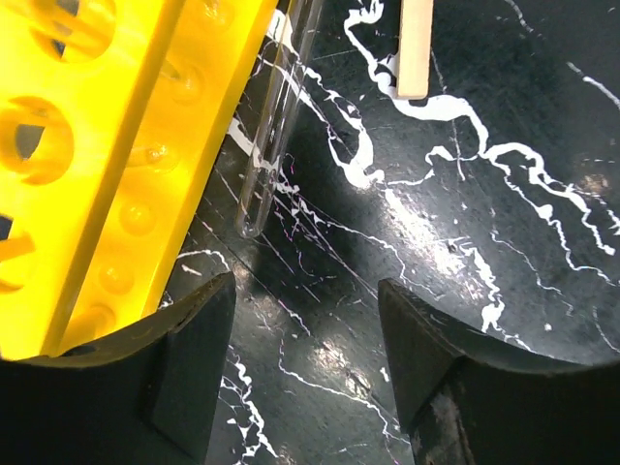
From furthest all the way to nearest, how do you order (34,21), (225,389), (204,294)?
(225,389) → (204,294) → (34,21)

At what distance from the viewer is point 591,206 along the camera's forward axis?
18.0cm

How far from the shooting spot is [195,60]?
0.529ft

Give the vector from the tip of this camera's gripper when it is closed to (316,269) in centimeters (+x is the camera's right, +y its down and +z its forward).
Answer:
(0.4, -0.2, 4.1)

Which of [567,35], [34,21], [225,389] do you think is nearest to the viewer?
[34,21]

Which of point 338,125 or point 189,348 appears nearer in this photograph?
point 189,348

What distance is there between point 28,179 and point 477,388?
113mm

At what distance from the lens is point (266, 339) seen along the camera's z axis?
198mm

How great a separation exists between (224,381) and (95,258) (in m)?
0.091

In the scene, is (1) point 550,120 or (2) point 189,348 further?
(1) point 550,120

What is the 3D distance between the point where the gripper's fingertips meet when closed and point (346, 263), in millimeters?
45

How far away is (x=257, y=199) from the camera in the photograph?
185mm

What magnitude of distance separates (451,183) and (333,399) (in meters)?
0.128

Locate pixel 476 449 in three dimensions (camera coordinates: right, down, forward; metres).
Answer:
(0.031, 0.040, 0.069)

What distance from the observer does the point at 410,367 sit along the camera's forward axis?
4.07 inches

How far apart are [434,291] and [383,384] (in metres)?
0.057

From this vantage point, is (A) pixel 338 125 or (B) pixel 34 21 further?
(A) pixel 338 125

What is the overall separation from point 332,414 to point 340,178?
12.6 centimetres

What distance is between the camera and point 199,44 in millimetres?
160

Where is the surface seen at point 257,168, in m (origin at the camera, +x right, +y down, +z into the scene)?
(-0.026, -0.033, 0.183)

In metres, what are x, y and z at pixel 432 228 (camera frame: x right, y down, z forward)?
(0.059, -0.004, 0.185)

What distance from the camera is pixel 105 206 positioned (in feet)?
0.332

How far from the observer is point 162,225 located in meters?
0.175

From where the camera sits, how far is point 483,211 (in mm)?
182

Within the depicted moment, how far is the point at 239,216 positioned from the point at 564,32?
0.171 metres

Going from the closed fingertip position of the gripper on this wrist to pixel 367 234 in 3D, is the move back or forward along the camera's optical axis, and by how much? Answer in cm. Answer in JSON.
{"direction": "forward", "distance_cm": 3.7}

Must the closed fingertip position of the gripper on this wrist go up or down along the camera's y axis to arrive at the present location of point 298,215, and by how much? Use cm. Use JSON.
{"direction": "up", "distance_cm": 2.9}
